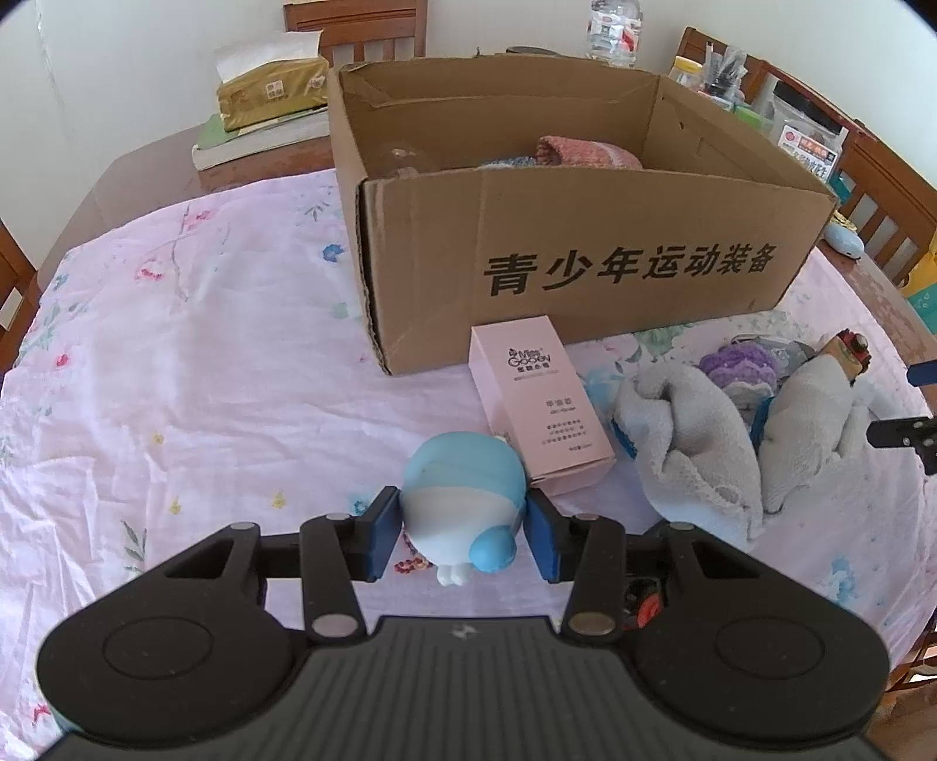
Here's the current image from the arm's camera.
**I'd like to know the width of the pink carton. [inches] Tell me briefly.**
It measures about 1.8 in.

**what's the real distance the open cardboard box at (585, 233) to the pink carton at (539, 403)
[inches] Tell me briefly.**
Roughly 2.9 in.

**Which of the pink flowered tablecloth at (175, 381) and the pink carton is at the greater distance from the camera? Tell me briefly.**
The pink flowered tablecloth, it's more distant.

